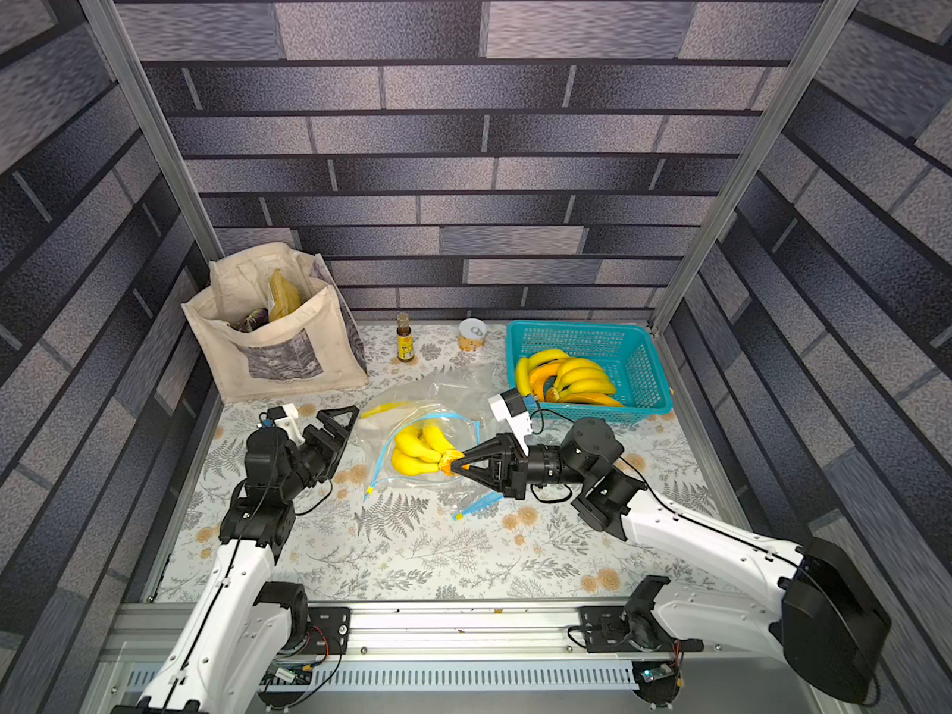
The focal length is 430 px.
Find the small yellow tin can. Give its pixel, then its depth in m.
(471, 331), 1.137 m
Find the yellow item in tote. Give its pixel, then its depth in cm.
(287, 296), 96.9 cm
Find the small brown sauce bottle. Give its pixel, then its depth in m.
(405, 333), 1.081 m
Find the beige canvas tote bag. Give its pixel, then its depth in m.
(273, 321), 0.856 m
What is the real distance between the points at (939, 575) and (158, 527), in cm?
127.5
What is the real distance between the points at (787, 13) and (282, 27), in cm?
85.7
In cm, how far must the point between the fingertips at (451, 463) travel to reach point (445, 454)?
1.8
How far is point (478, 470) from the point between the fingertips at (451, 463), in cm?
4.4
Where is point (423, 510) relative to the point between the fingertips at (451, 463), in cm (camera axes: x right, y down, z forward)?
-4.6, 15.5, 24.9
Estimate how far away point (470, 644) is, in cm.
75.2
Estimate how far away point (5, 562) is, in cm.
56.1
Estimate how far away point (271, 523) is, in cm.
57.2
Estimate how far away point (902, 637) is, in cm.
62.3
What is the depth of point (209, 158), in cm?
90.6
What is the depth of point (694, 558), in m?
0.514
